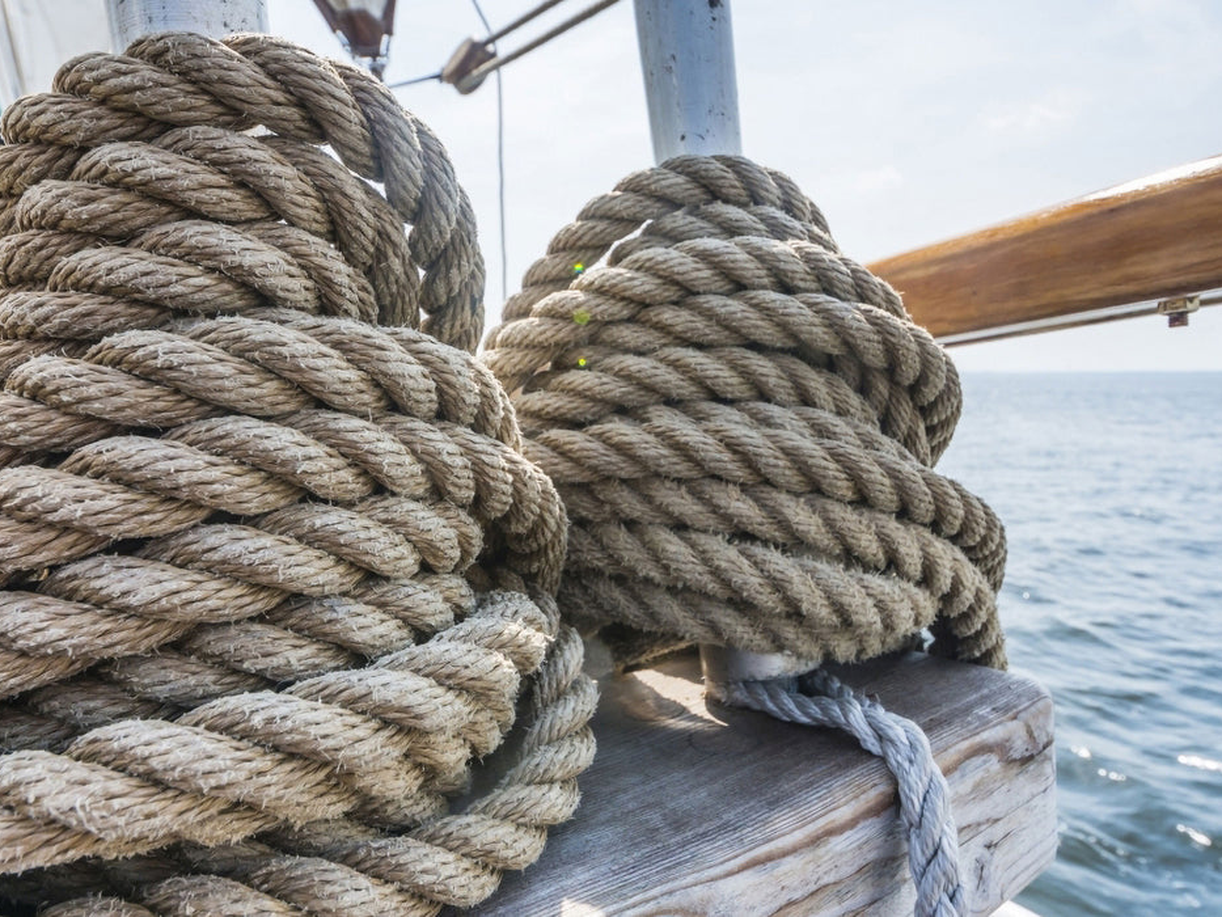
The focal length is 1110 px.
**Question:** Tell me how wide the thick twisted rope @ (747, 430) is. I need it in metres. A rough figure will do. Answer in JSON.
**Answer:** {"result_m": 0.25}

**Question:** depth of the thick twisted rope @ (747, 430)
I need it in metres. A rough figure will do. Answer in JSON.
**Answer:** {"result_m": 0.60}

